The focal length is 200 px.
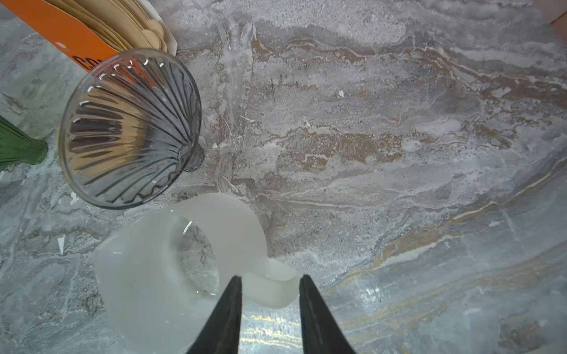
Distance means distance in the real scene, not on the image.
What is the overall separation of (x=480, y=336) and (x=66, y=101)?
49.1 cm

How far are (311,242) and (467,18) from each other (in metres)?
0.26

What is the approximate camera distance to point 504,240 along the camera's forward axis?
165mm

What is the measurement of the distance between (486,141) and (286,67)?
0.20 meters

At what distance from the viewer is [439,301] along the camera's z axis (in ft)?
0.54

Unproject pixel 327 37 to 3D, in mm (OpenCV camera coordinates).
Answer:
(63, -140, 217)

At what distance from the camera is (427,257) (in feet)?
0.56

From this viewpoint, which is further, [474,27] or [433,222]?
[474,27]

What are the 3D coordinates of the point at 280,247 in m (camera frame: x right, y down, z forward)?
(0.010, 0.066, 0.190)

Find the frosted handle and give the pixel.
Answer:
[273,291]

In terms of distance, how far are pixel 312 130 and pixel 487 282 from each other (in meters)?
0.19

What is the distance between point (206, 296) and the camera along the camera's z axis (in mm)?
192

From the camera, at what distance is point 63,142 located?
0.14m

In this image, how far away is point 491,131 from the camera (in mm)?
179

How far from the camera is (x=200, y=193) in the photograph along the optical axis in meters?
0.21

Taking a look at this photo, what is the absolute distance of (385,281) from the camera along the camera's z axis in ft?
0.57

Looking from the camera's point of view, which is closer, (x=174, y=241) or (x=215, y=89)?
(x=174, y=241)

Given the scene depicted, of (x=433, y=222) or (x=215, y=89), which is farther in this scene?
(x=215, y=89)
